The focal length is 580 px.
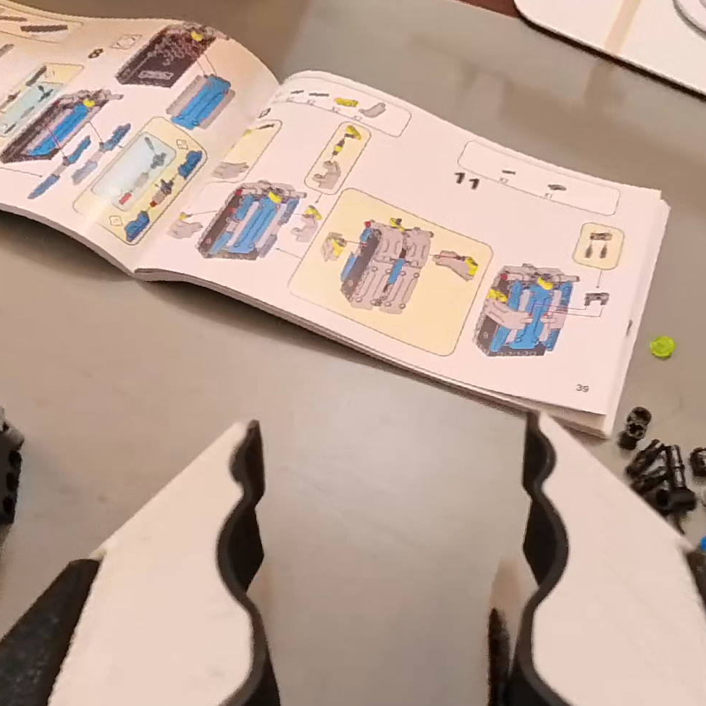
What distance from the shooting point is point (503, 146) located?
11.08 inches

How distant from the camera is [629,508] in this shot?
0.093 metres

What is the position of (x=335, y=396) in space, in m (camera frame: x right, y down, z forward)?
(-0.005, 0.017, 0.208)

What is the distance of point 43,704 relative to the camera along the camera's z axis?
2.53 inches

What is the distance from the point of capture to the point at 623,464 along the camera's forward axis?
189 mm

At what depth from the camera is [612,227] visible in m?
0.252

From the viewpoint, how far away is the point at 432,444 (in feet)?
0.641

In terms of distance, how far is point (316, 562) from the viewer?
0.171 m

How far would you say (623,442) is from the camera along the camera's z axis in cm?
19.0

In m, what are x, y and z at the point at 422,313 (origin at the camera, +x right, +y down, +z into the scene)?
(0.027, -0.012, 0.225)

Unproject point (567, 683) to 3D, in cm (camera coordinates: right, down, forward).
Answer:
(2.6, 4.0, 6.1)

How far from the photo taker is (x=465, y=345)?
217mm
